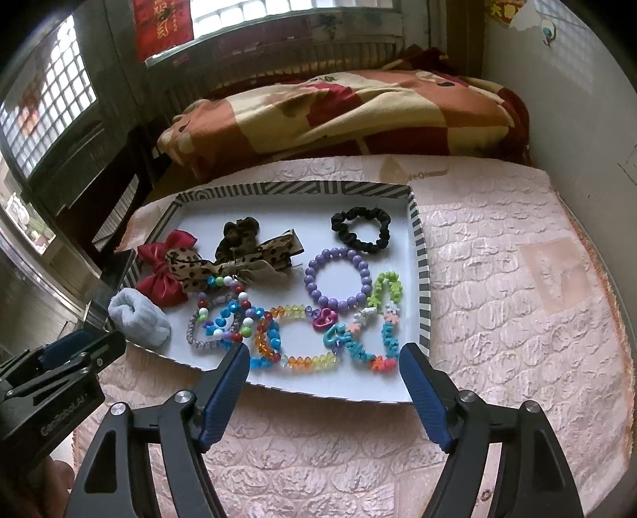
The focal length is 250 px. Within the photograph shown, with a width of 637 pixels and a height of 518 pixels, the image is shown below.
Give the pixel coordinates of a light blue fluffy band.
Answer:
[139,321]

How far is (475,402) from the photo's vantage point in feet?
0.21

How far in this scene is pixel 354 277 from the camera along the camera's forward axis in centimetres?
23.3

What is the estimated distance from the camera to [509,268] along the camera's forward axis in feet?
0.72

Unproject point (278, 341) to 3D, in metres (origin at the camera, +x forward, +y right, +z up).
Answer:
(0.200, -0.036, -0.050)

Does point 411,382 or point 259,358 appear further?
point 259,358

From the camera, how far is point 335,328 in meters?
0.20

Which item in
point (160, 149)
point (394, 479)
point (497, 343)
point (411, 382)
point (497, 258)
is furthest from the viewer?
point (160, 149)

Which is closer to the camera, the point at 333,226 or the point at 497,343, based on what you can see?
the point at 497,343

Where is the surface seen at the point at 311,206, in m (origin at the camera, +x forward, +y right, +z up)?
(0.288, -0.012, 0.091)

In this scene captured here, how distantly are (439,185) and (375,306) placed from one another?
0.21 metres

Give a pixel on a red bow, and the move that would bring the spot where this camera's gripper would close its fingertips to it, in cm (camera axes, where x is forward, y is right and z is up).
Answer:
(161, 275), offset (11.5, -18.8, 4.4)

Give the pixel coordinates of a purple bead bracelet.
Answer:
(339,279)

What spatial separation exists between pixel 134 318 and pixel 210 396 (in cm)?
17.5

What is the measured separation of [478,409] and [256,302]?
0.20 m

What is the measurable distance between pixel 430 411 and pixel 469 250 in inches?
8.77

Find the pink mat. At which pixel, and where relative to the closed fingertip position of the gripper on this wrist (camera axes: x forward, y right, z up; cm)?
(518, 279), offset (8.2, 22.0, 3.9)

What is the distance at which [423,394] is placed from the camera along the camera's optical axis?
0.270 ft

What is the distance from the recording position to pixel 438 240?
250 mm

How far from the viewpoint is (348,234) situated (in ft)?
0.82

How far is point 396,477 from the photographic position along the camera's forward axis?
136mm

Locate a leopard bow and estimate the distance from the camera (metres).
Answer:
(238, 262), 0.235 metres

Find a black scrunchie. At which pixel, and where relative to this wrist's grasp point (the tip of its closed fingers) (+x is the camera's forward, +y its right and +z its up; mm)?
[360, 229], offset (135, 43, 94)
